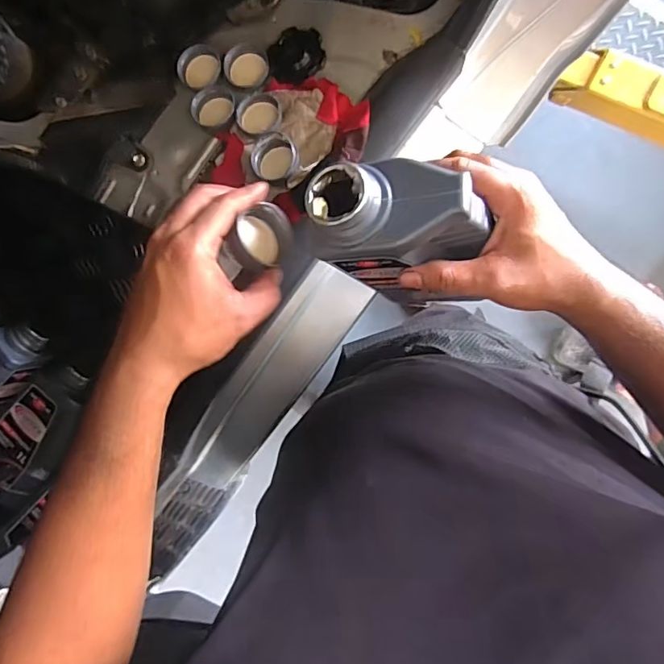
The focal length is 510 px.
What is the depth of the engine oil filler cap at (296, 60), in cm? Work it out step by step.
Opposite edges: (267, 56), (326, 56)
Real span: about 6.5 cm
Apparent span = 326 - 267 = 59 px
Depth = focal length * real span / apparent span = 510 * 6.5 / 59 = 56.2 cm
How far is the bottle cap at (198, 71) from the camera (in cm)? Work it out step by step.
Opposite edges: (199, 44), (199, 91)
Real span: about 5.4 cm
Apparent span = 91 - 44 = 47 px
Depth = focal length * real span / apparent span = 510 * 5.4 / 47 = 58.6 cm
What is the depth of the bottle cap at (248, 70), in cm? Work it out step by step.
Opposite edges: (222, 68), (269, 68)
Real span: about 5.4 cm
Apparent span = 269 - 222 = 47 px
Depth = focal length * real span / apparent span = 510 * 5.4 / 47 = 58.6 cm
